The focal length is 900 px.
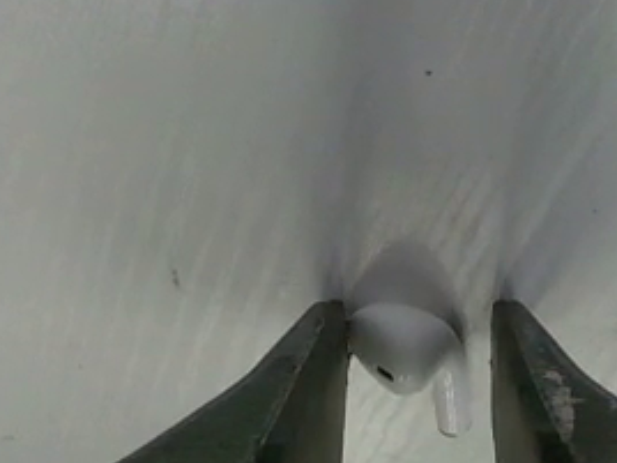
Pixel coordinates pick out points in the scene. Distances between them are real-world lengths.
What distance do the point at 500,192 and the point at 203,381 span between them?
0.068 meters

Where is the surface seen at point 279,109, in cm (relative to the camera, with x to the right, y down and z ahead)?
(-0.4, -1.7, 12.9)

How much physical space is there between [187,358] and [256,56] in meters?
0.064

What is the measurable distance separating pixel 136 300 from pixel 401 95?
62 millimetres

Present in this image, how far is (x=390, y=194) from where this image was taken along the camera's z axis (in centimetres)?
13.5

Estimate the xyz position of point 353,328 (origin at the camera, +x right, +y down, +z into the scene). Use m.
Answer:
(0.008, 0.016, 0.151)

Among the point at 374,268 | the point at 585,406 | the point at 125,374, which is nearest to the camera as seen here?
the point at 585,406

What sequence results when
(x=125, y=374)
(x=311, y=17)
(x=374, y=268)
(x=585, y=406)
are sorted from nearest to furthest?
(x=585, y=406) → (x=311, y=17) → (x=374, y=268) → (x=125, y=374)

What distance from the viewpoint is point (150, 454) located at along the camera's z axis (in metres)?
0.090

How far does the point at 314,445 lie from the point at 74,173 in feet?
0.202

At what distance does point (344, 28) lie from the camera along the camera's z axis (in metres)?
0.119

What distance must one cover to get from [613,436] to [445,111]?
5.4cm

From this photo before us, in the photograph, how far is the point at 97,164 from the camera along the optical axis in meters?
0.140

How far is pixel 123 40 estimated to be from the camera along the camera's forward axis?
0.126 m

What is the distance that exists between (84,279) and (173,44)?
50mm

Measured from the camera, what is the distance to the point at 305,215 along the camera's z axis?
5.52 inches

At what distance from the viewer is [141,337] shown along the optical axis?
0.163m

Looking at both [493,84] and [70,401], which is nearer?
[493,84]

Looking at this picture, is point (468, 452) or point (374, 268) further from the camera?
point (468, 452)

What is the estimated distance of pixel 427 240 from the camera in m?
0.139

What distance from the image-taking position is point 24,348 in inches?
6.71

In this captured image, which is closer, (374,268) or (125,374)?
(374,268)

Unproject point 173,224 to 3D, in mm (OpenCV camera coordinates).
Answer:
(-21, -1, 146)
